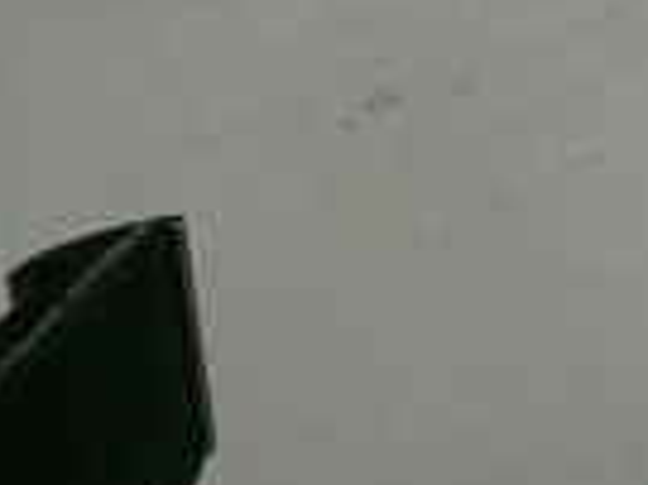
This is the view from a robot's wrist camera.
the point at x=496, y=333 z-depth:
208 millimetres
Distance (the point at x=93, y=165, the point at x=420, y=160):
81 millimetres
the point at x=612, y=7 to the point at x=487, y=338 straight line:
108 millimetres
